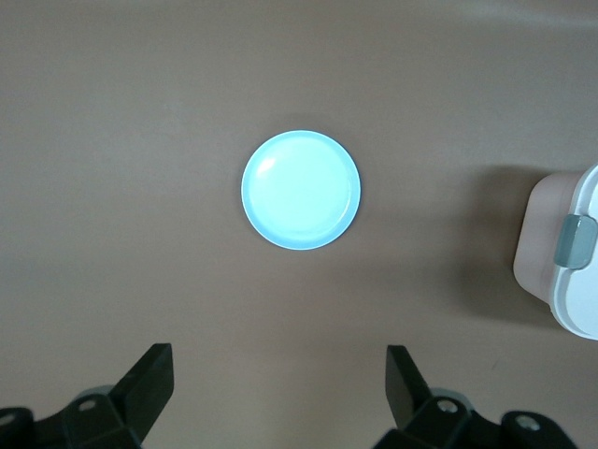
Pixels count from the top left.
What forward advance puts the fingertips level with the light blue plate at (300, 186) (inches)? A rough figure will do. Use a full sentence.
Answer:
The fingertips would come level with the light blue plate after a forward move of 17 inches.
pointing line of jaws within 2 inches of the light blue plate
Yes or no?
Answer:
no
